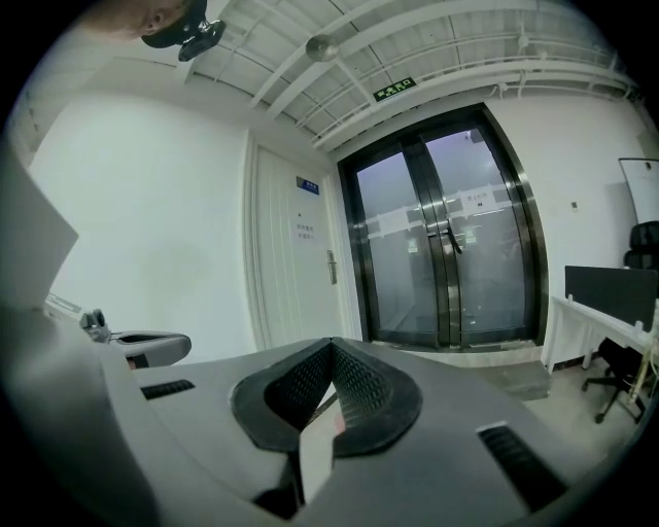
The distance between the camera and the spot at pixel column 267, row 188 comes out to 1.05 meters.
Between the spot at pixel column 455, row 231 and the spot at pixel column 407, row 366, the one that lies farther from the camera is the spot at pixel column 455, row 231.
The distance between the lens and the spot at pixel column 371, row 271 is 1.78 meters.
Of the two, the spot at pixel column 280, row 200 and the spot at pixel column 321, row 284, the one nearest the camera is the spot at pixel column 280, row 200.
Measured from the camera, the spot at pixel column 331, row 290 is 1.47 meters away.
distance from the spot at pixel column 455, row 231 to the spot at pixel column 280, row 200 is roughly 1.57 meters
